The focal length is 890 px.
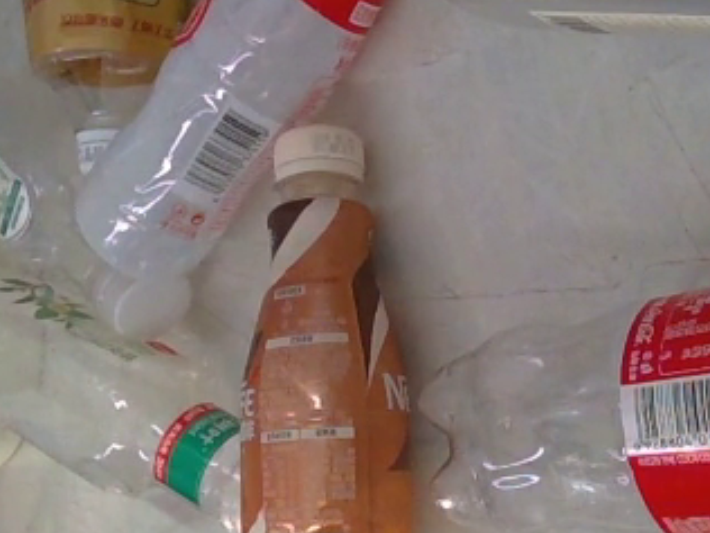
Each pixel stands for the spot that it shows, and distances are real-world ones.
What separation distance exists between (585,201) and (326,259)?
3.42 inches

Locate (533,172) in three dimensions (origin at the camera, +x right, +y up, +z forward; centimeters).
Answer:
(5.6, 2.9, 28.2)

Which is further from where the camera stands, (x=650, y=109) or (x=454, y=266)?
(x=454, y=266)

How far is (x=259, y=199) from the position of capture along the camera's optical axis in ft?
1.224

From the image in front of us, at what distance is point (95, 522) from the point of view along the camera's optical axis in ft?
1.570

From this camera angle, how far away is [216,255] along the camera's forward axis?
15.62 inches

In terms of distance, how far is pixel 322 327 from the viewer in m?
0.289

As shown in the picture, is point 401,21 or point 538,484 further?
point 401,21

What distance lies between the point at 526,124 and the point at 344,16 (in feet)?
0.236

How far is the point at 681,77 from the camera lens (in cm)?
24.9

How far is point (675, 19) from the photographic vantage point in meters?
0.208

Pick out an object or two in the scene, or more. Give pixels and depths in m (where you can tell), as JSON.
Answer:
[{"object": "clear bottle", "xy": [533, 446]}, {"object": "label", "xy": [702, 410], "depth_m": 0.181}]

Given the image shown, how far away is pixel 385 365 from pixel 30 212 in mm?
197

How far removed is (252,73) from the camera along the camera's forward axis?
31.0cm

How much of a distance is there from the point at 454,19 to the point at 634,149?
0.081m

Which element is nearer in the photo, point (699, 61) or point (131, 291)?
point (699, 61)

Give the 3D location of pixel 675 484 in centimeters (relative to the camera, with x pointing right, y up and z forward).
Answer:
(6.9, -4.7, 18.6)

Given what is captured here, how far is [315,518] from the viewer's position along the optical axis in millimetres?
271
